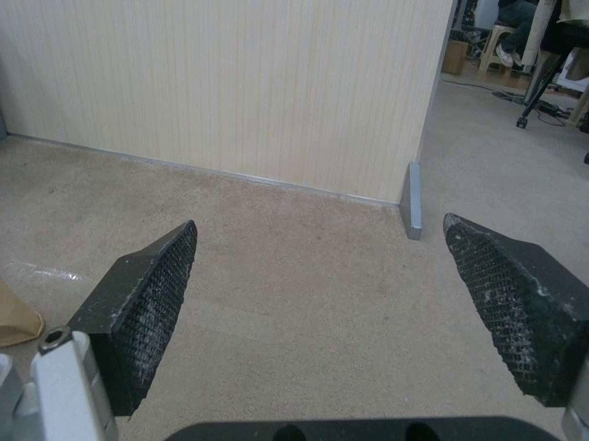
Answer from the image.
What's the distance from my viewpoint to the point at <561, 246>? -> 34.1 in
How far is the point at <155, 70> from me, looking through this camera? -> 32.5 in
Depth check: which is nearer the camera, the point at <518, 116> or the point at <23, 335>? -> the point at <23, 335>
How far is the point at <326, 344> from where the picture was taken? -> 20.6 in
